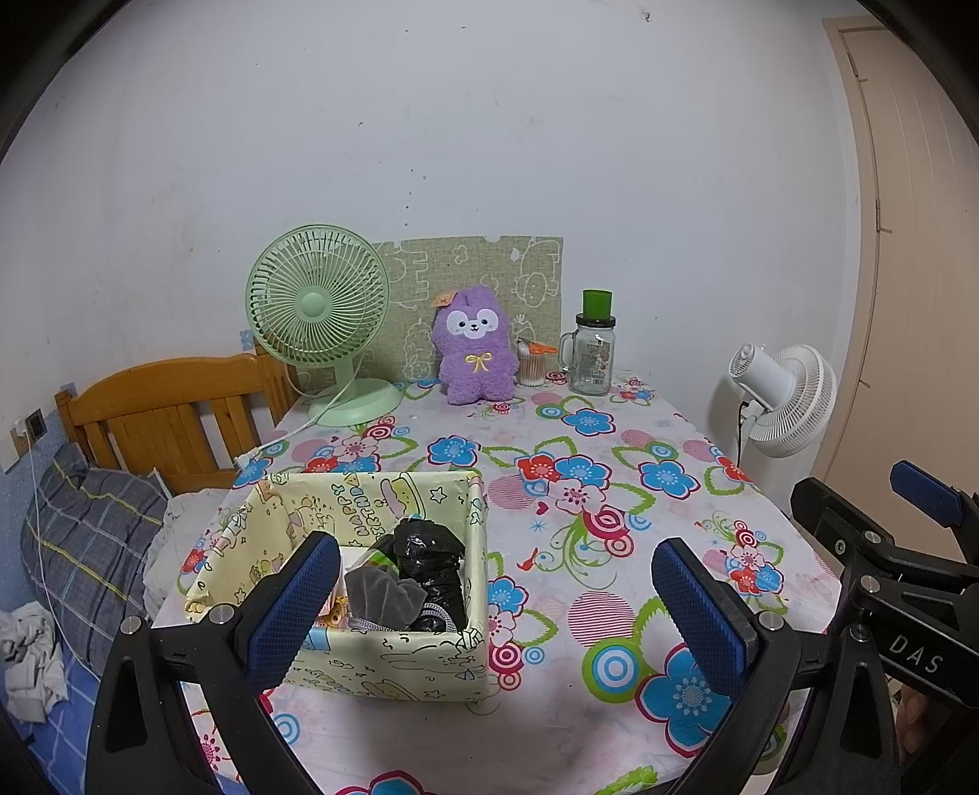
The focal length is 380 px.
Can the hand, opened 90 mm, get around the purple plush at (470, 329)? no
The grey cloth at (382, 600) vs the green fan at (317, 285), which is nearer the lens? The grey cloth is in front.
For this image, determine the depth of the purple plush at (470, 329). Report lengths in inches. Close to 24.9 in.
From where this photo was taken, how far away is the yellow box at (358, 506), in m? 0.303 m, roughly.
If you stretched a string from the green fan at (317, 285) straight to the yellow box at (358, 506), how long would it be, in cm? That's roughly 32.2 cm.
